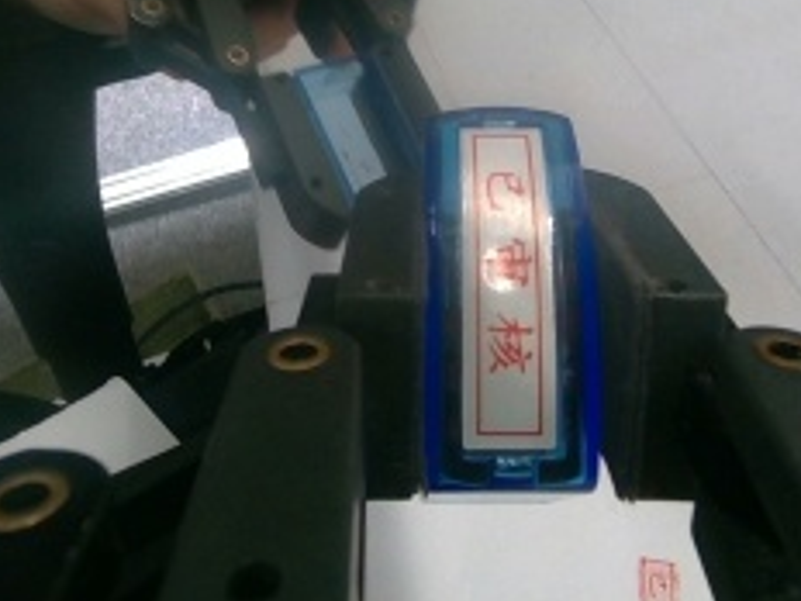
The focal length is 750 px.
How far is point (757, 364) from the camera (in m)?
0.069
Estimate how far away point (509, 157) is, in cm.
9.2
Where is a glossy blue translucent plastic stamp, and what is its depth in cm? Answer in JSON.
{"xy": [509, 246], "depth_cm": 8.7}
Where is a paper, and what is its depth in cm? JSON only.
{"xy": [105, 426], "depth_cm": 30.2}
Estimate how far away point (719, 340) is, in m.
0.074
